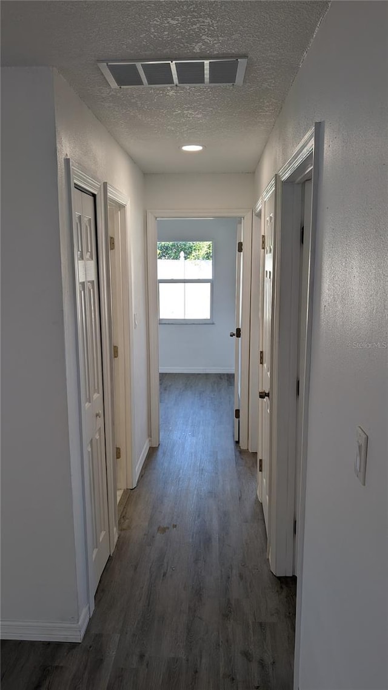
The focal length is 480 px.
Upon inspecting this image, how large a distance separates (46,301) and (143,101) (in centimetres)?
103

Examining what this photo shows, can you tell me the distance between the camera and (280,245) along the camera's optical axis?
2350 millimetres

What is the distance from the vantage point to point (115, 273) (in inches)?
134

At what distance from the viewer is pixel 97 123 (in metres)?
2.46

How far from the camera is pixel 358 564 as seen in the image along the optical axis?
1090 mm

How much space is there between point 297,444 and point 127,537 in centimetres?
132

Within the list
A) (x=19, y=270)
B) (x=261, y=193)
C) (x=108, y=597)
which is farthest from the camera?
(x=261, y=193)

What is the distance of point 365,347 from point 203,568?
2142mm

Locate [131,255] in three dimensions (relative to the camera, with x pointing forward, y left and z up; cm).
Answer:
(354, 46, 66)

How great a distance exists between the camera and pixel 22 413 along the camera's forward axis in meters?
2.07

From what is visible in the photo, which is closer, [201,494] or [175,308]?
[201,494]

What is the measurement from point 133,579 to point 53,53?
2523mm

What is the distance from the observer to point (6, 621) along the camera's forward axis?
2211 millimetres

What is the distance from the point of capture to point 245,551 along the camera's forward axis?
289 centimetres

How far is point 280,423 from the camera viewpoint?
8.23ft

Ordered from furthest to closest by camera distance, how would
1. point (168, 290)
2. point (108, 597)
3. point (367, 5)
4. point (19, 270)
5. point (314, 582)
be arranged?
1. point (168, 290)
2. point (108, 597)
3. point (19, 270)
4. point (314, 582)
5. point (367, 5)

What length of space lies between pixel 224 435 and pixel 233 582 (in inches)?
88.3

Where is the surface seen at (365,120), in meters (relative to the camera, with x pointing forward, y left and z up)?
(1.06, -0.38, 0.50)

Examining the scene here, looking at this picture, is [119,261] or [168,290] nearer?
[119,261]

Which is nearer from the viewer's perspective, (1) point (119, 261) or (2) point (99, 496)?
(2) point (99, 496)

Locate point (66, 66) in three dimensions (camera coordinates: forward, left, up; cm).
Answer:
(180, 48, 105)

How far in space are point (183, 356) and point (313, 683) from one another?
5.91 meters

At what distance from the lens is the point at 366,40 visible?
3.43ft
